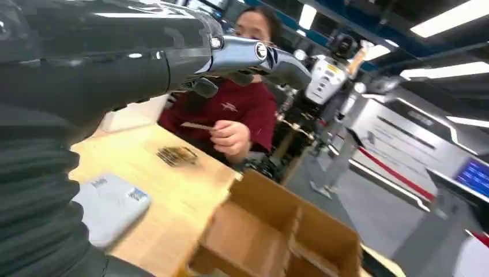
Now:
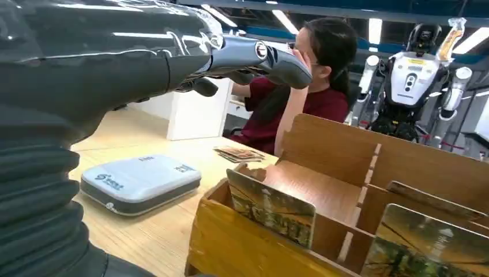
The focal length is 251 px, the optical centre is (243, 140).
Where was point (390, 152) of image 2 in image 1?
[307, 217]
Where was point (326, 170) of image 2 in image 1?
[259, 216]
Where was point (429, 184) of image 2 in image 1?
[323, 239]
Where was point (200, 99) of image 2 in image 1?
hidden
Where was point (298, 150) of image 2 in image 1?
[243, 198]
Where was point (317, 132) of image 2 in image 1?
[260, 189]
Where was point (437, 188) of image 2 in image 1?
[326, 242]
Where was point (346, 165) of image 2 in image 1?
[275, 216]
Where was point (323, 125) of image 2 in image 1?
[266, 185]
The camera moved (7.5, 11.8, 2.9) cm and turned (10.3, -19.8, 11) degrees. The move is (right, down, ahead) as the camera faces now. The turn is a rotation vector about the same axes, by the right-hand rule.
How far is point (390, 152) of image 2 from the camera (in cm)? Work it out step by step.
Same point in image 1: (307, 217)
Lens distortion: small
Without the rotation = (307, 217) rotated by (-10.3, 19.8, -11) degrees = (447, 263)
Parallax in y = 263 - 152 = 111 px
Pixels from centre = 263 - 140 = 123 px
Depth = (focal length * move down - pixels from centre * move ahead) / parallax = (251 * 11.8 - 123 * 2.9) / 111 = (2961.8 - 356.7) / 111 = 2605.1 / 111 = 23.5 cm
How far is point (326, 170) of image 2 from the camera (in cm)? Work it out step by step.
Same point in image 1: (259, 216)
Lens distortion: small
Without the rotation = (259, 216) rotated by (-10.3, 19.8, -11) degrees = (379, 265)
Parallax in y = 265 - 170 = 95 px
Pixels from centre = 265 - 140 = 125 px
Depth = (focal length * move down - pixels from centre * move ahead) / parallax = (251 * 11.8 - 125 * 2.9) / 95 = (2961.8 - 362.5) / 95 = 2599.3 / 95 = 27.4 cm
